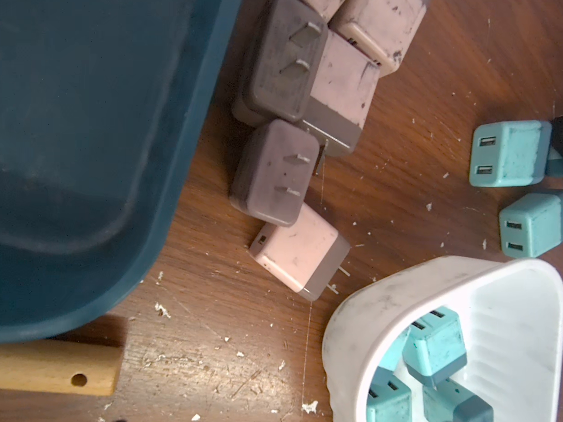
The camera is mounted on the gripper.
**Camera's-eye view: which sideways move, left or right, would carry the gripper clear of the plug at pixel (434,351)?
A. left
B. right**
A. left

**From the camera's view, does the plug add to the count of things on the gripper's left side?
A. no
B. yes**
A. no

